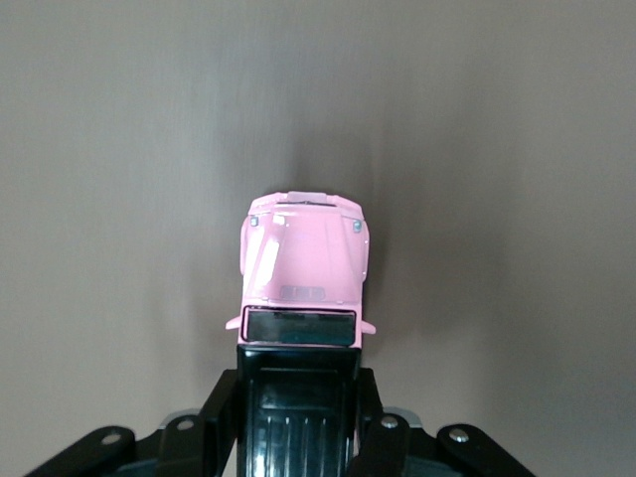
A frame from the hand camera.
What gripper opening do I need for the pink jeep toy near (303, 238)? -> 4.5 cm
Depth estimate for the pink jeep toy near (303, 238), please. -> 13.4 cm
